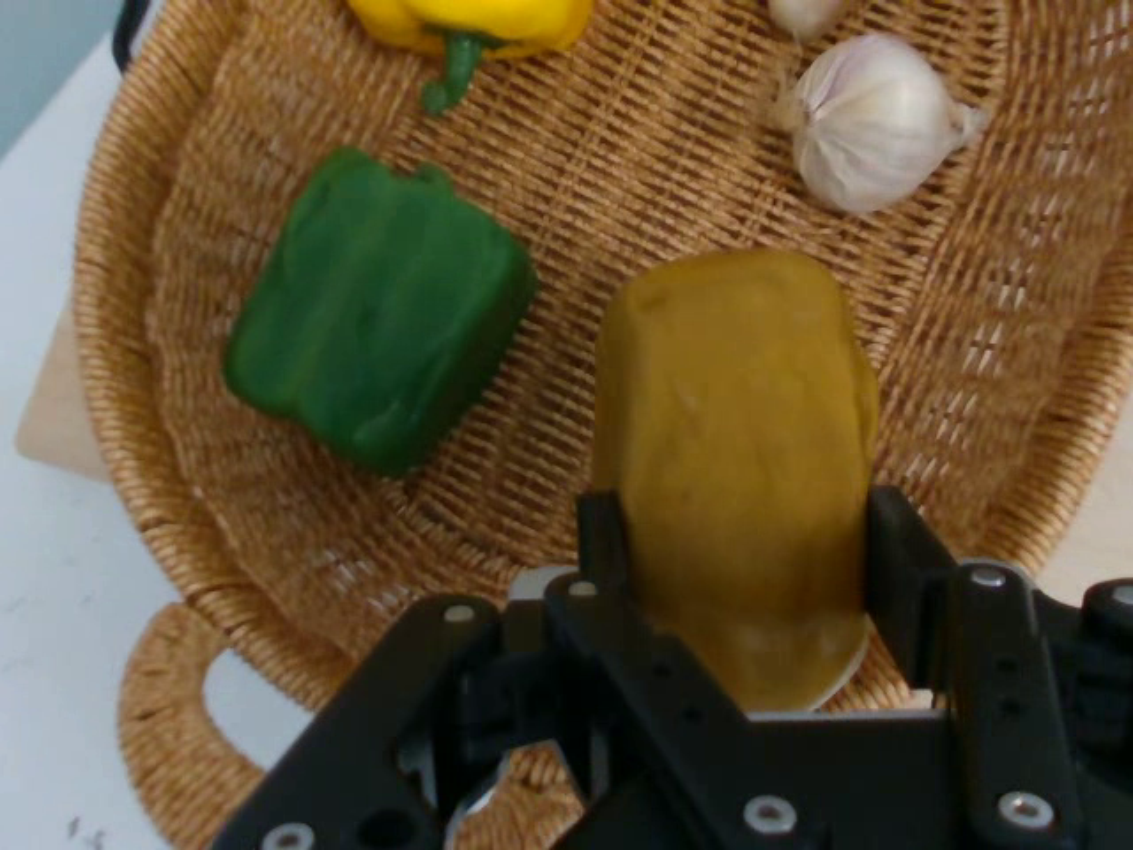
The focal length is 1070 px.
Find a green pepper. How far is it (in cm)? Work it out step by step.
Position in the image: (374, 310)
Opposite edges: (315, 436), (450, 183)
Size in the image = √((450 - 315)² + (436 - 183)²) = 287 px
Actual size ≈ 7.5 cm
Depth = focal length · actual size / size in the image = 1070 · 7.5 / 287 = 28.0 cm
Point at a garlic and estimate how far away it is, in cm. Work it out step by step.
Position in the image: (871, 115)
Opposite edges: (817, 57), (923, 181)
Size in the image = √((923 - 817)² + (181 - 57)²) = 163 px
Actual size ≈ 4.7 cm
Depth = focal length · actual size / size in the image = 1070 · 4.7 / 163 = 30.9 cm
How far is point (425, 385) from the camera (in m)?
0.281
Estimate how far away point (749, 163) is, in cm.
33.7
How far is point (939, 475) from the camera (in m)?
0.301
